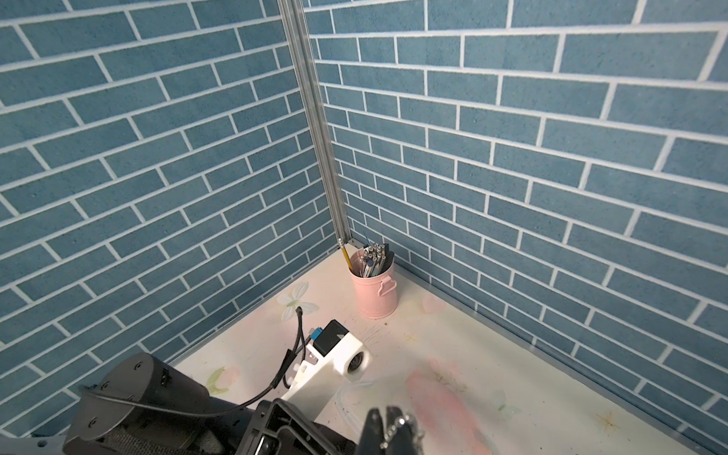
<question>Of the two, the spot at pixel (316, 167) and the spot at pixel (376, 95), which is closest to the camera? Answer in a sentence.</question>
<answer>Of the spot at pixel (316, 167) and the spot at pixel (376, 95), nearest the camera position is the spot at pixel (376, 95).</answer>
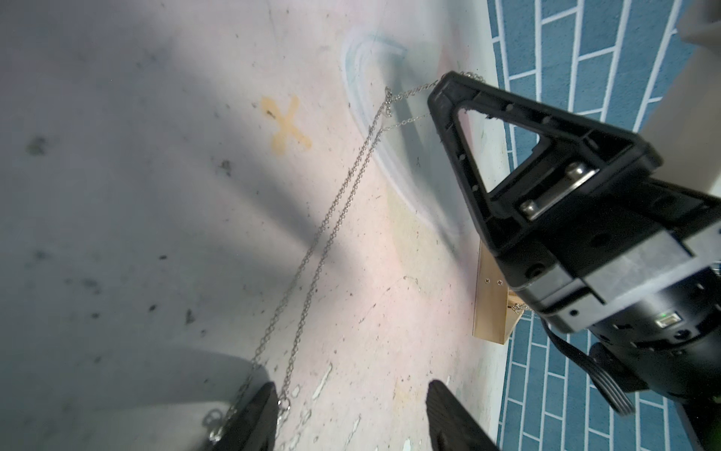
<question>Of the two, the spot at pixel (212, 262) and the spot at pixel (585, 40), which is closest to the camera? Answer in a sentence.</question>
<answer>Of the spot at pixel (212, 262) and the spot at pixel (585, 40), nearest the camera position is the spot at pixel (212, 262).</answer>
